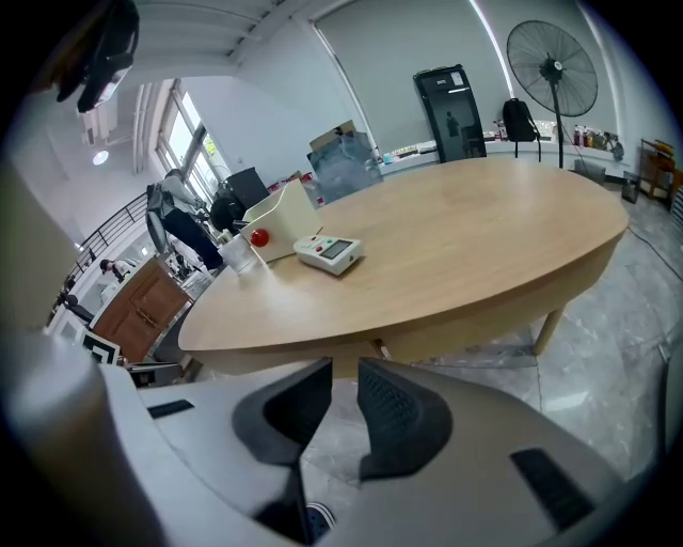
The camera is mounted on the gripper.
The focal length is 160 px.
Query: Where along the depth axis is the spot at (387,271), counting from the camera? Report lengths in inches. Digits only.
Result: 5.4
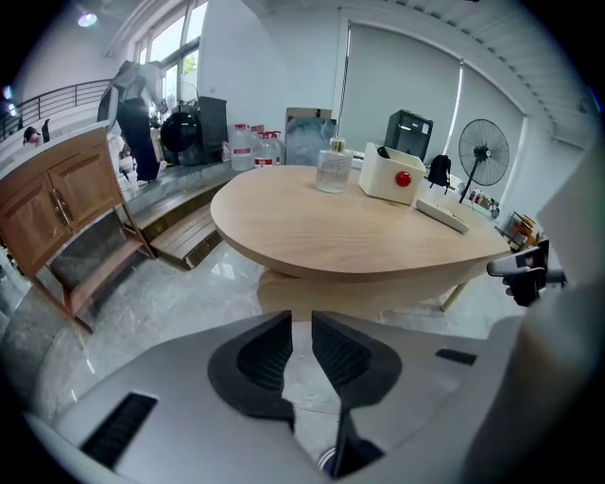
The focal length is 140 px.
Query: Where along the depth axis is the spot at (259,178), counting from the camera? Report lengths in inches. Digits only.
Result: 12.7
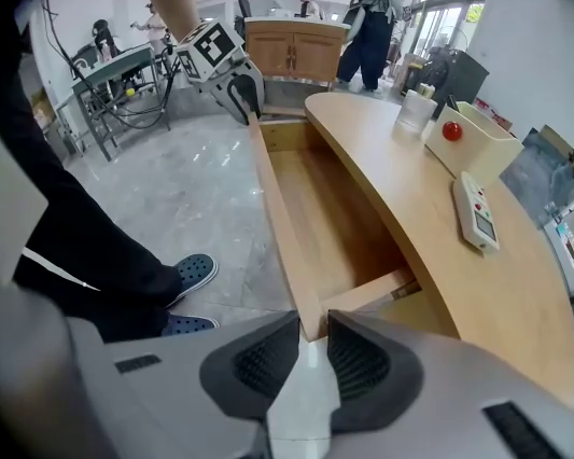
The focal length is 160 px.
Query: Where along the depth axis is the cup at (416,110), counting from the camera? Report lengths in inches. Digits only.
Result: 8.5
